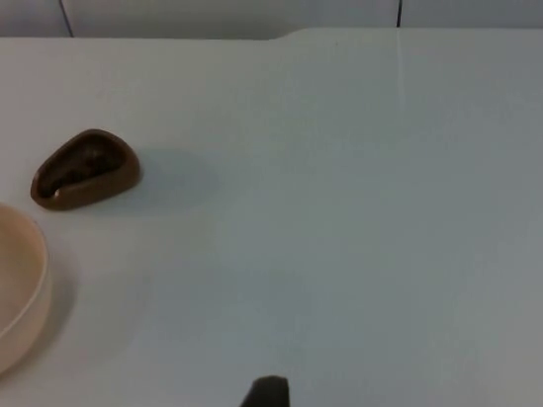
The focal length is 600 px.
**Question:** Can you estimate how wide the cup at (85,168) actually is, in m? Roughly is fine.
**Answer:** I'd put it at 0.06 meters.

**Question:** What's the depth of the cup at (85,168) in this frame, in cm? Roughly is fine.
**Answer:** Roughly 53 centimeters.

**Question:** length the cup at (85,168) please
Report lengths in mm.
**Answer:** About 90 millimeters, I think.

